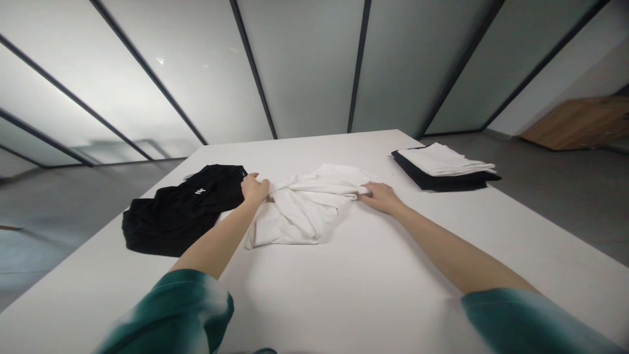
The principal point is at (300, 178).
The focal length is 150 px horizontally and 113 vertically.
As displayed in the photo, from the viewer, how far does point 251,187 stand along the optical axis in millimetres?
428

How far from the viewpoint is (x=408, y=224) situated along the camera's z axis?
0.35m

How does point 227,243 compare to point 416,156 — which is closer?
point 227,243

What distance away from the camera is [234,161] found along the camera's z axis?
0.75 metres

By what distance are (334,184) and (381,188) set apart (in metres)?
0.14

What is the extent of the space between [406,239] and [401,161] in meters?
0.38

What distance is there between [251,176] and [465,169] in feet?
2.05

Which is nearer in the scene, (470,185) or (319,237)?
(319,237)

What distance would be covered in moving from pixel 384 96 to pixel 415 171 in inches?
69.24

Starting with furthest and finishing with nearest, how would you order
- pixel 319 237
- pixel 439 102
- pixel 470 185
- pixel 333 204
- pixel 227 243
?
pixel 439 102, pixel 470 185, pixel 333 204, pixel 319 237, pixel 227 243

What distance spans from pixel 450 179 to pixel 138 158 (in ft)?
12.52

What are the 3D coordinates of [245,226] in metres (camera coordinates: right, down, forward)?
(-0.132, 0.153, 0.365)

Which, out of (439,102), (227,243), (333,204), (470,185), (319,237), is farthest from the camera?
(439,102)

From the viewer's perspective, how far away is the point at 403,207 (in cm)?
38.0

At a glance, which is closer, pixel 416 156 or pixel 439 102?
pixel 416 156

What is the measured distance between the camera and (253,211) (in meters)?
0.39

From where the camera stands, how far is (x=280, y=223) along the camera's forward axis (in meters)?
0.40

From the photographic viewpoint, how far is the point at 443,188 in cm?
48.0

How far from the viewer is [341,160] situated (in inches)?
25.86

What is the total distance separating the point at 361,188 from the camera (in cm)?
46.3

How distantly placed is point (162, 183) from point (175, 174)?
7.1cm

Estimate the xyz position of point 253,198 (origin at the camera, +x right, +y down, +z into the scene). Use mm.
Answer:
(-127, 74, 406)

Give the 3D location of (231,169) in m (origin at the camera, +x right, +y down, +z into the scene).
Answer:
(-0.313, -0.047, 0.687)
